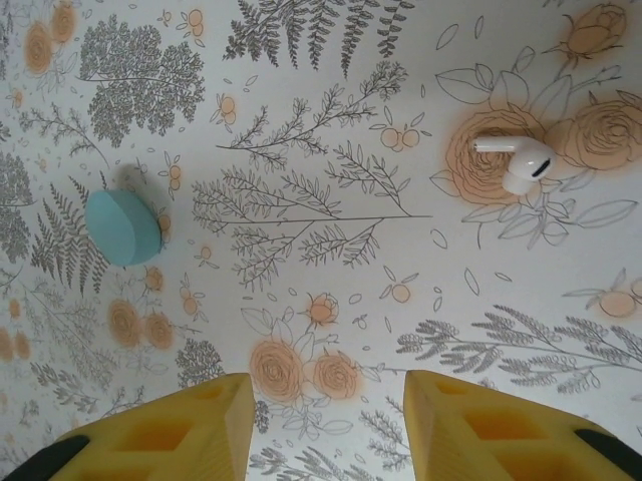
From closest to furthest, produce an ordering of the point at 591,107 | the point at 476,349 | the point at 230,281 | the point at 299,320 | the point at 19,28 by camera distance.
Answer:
the point at 591,107 → the point at 476,349 → the point at 299,320 → the point at 230,281 → the point at 19,28

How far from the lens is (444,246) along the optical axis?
185mm

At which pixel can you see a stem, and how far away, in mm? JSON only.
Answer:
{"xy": [517, 159], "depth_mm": 156}

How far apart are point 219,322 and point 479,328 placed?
163 mm

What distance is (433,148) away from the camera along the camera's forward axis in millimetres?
182

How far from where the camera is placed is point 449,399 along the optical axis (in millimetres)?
75

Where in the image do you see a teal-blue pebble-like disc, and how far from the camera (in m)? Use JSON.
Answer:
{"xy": [122, 227], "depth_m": 0.258}

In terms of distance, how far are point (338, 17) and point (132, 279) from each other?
233mm

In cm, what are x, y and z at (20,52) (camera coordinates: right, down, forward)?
(-26.2, -16.2, 33.5)

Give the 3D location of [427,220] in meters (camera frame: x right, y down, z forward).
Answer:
(0.050, -0.009, 0.188)

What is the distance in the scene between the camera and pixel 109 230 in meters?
0.265

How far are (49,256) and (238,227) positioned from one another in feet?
0.737

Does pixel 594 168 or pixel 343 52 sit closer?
pixel 594 168

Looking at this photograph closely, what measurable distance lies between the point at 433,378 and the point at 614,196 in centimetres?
12.2

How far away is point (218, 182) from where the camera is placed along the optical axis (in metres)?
0.247

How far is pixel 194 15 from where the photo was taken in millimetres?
240

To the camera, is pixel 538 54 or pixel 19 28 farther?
pixel 19 28

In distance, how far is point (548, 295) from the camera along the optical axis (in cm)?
16.7

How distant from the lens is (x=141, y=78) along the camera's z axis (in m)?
0.268
